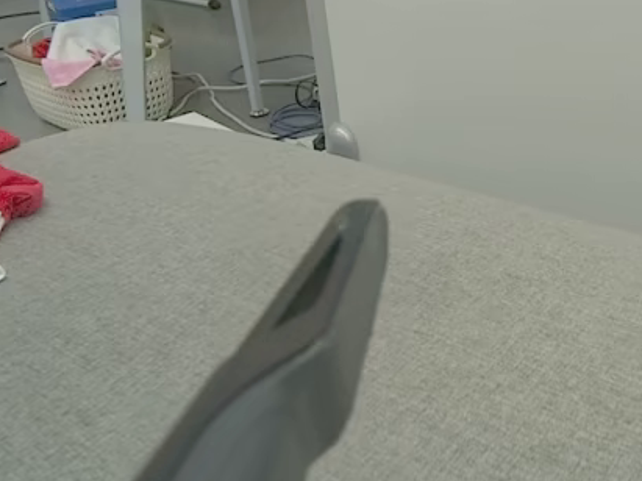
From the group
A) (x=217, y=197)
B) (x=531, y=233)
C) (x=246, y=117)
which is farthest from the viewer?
(x=246, y=117)

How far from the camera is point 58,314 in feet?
1.22

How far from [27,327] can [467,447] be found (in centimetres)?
20.5

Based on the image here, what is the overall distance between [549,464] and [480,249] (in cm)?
14.6

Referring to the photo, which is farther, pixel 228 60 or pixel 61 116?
pixel 228 60

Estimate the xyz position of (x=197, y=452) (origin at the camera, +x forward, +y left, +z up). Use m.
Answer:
(0.077, 0.011, -0.019)

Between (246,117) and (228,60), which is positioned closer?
(246,117)

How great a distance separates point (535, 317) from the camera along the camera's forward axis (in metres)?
0.32

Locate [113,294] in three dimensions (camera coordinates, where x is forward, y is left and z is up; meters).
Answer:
(0.380, 0.090, -0.023)

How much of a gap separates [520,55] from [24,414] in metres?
0.48

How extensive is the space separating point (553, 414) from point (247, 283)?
15.9 cm

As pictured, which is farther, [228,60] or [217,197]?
[228,60]

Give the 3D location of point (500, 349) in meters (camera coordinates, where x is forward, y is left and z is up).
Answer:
(0.301, -0.070, -0.043)

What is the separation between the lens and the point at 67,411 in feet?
1.03

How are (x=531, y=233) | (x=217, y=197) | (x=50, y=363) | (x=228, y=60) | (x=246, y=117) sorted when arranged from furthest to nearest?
(x=228, y=60)
(x=246, y=117)
(x=217, y=197)
(x=531, y=233)
(x=50, y=363)

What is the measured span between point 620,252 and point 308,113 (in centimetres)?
128.6

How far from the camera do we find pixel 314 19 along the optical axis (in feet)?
2.67

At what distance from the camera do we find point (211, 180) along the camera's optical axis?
0.49 m

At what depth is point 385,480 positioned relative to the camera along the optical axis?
0.837 ft

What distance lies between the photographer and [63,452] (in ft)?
0.97

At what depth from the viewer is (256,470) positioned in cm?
7.7

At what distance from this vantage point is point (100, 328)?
0.36m

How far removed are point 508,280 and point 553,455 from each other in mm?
109
